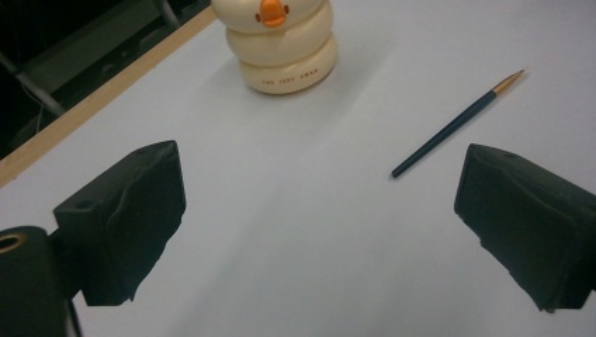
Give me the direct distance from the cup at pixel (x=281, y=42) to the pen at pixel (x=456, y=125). ~15.4 centimeters.
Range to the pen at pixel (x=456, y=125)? ~23.0 centimeters.
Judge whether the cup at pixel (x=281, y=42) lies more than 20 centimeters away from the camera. Yep.
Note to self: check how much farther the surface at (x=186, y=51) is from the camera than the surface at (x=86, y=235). ~35.2 centimeters.
